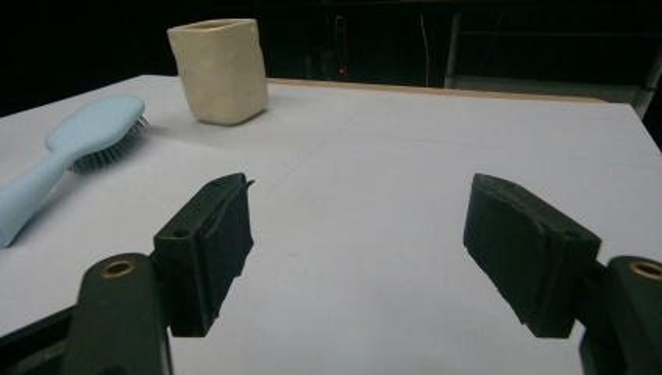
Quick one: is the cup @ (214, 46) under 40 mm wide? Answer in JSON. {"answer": false}
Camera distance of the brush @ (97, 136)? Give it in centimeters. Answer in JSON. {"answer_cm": 31.2}
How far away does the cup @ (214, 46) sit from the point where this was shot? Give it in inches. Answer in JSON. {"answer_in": 13.9}
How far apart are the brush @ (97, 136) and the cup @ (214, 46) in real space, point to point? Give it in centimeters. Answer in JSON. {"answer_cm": 14.4}
